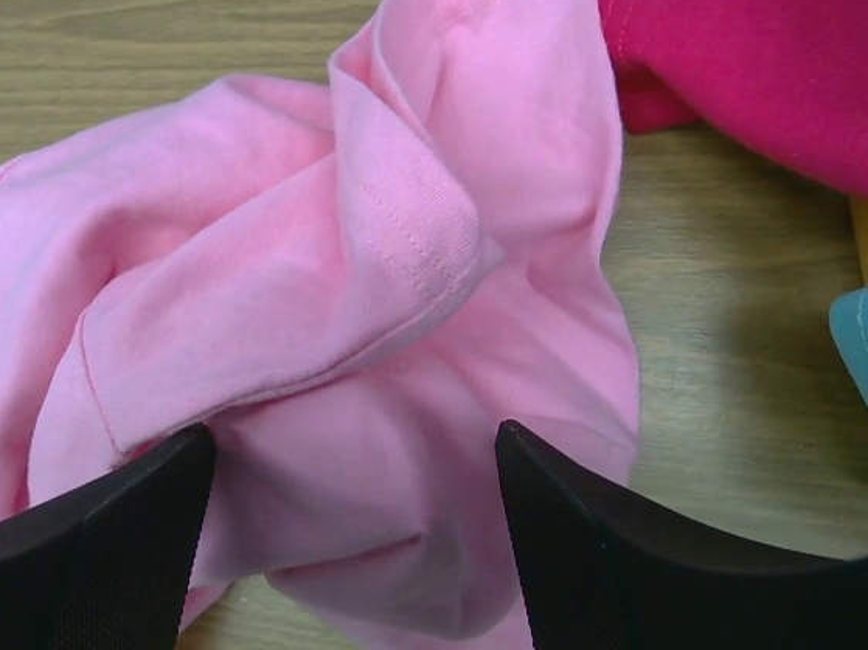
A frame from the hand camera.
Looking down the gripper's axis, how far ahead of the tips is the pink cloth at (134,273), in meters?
Depth-wise, along the approach, the pink cloth at (134,273) lies in front of the fingers by 0.035 meters.

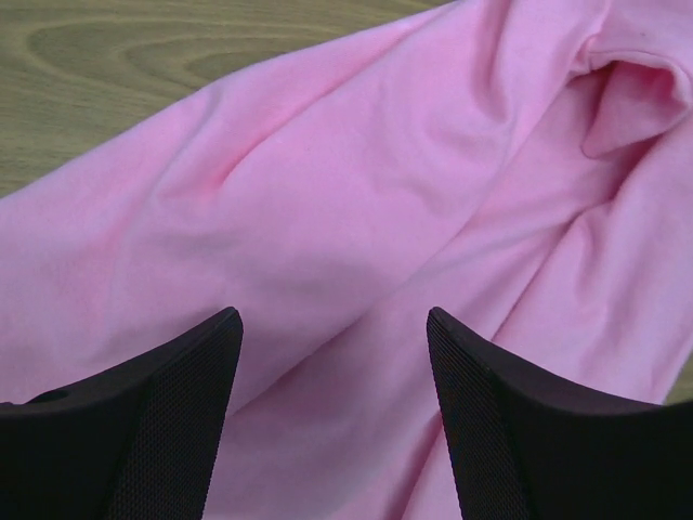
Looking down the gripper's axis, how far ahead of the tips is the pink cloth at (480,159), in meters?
Depth-wise, along the approach, the pink cloth lies in front of the fingers by 0.073 meters.

